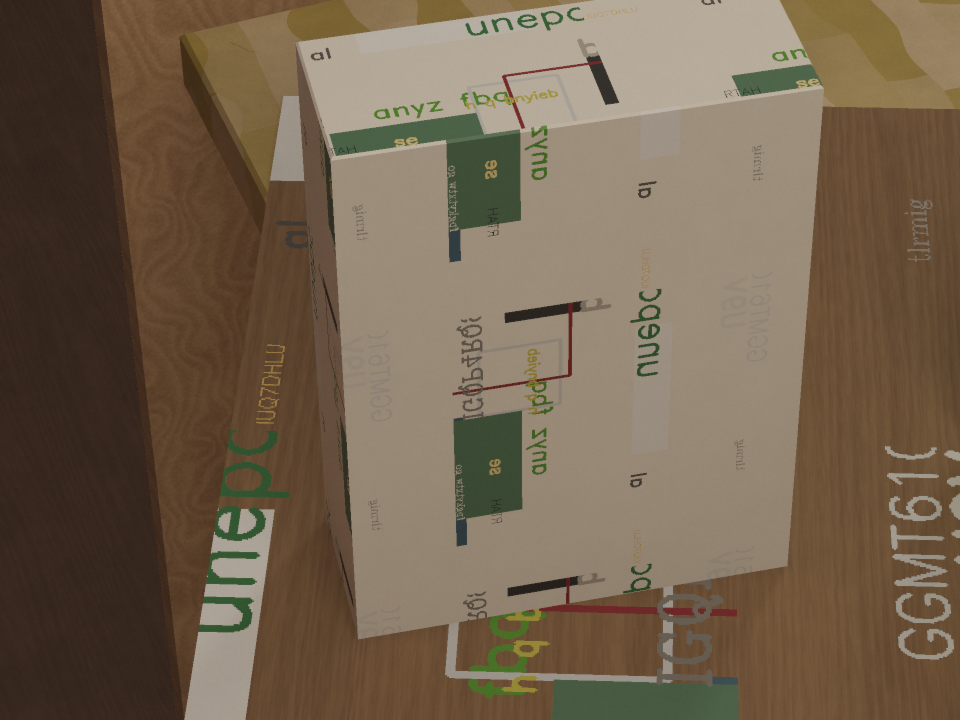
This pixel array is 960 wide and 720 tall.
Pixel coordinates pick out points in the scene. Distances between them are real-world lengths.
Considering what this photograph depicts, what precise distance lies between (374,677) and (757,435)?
15.1 cm

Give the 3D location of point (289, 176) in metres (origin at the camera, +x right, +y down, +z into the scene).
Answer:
(-0.076, -0.073, 1.232)

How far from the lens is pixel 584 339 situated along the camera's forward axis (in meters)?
0.976

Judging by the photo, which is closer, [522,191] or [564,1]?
[522,191]

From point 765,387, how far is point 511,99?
0.146 metres

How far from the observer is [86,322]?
251.4cm

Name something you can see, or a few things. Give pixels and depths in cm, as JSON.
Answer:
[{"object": "box", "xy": [558, 300], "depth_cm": 96.3}]

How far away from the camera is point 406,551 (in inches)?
40.23

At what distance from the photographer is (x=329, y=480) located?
105.6cm

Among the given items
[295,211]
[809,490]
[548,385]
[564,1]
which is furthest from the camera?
[564,1]

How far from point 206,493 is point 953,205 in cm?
55.0

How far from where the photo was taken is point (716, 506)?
104.0 cm

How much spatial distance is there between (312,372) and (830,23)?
0.990 ft

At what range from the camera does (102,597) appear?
228.5 cm

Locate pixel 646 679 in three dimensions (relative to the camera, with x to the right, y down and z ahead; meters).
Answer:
(0.055, 0.106, 1.031)

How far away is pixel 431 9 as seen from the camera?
1.317m

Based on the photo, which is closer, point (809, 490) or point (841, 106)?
point (809, 490)

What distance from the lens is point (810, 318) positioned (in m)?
1.165
